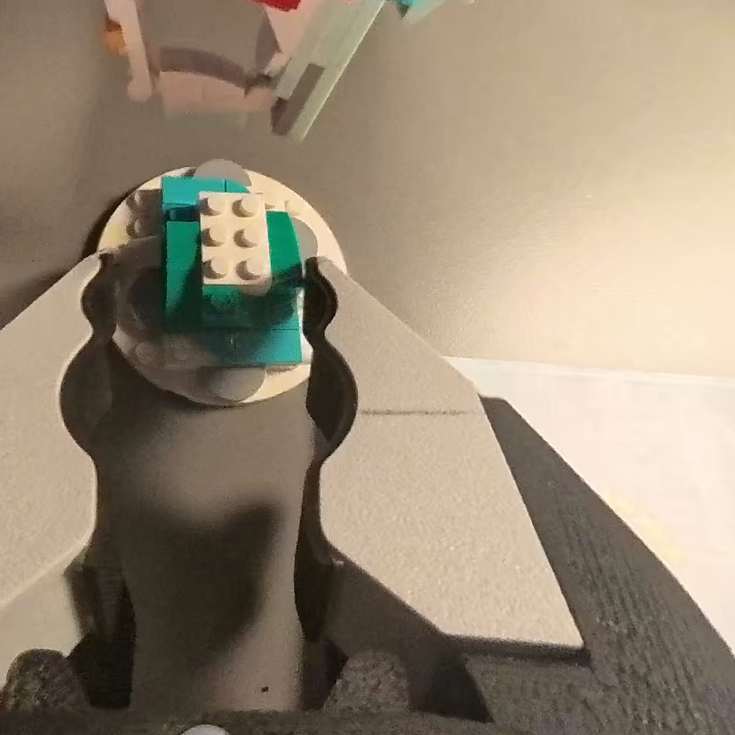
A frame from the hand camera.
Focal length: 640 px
The distance from the camera to the grey studded plate near [233, 238] comes out to 13 cm.
The distance from the camera to pixel [117, 581] is 13 cm.
The estimated depth of pixel [558, 125] from the camera is 22 cm.
Comparing pixel [428, 507] and pixel [305, 694], the more distant object is pixel [305, 694].
The distance of pixel [117, 581] from the grey studded plate near [233, 238] is about 8 cm.
In camera coordinates, pixel [401, 515] has a depth of 8 cm.
Seen from the camera, pixel [265, 605] lies at a depth of 14 cm.
